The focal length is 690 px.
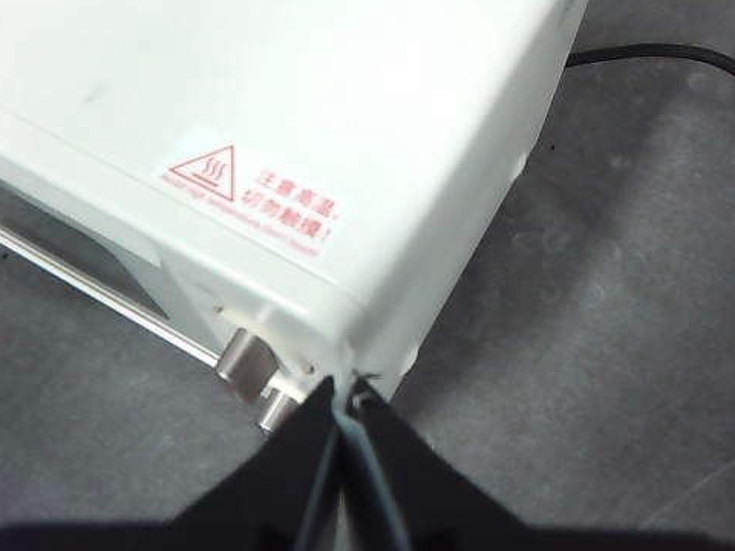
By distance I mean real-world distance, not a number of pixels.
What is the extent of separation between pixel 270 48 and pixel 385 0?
0.040 meters

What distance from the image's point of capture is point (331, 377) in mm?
125

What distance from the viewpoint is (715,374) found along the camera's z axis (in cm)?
37.6

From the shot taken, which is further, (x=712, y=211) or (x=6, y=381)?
(x=712, y=211)

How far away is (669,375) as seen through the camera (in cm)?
37.6

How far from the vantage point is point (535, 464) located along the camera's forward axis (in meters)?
0.358

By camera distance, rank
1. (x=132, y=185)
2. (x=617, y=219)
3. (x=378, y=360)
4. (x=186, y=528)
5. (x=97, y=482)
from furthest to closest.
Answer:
(x=617, y=219)
(x=97, y=482)
(x=378, y=360)
(x=132, y=185)
(x=186, y=528)

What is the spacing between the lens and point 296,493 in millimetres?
86

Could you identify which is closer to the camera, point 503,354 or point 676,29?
point 503,354

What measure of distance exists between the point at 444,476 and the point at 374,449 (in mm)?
11

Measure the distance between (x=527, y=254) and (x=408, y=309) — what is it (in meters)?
0.188

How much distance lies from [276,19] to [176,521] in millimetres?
173

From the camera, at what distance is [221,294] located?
0.202m

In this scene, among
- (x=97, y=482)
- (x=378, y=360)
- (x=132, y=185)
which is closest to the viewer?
(x=132, y=185)

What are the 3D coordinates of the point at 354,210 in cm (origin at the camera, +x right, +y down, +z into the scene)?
(-0.4, -1.8, 18.9)

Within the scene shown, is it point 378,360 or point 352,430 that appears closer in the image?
point 352,430

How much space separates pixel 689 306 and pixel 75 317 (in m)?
0.344

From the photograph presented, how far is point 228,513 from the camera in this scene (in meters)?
0.080

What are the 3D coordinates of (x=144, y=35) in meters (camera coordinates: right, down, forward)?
(-0.069, -0.074, 0.210)

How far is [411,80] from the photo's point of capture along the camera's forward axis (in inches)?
8.10

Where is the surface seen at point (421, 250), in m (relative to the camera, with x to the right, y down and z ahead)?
(0.016, -0.007, 0.201)

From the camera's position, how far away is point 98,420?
366 mm
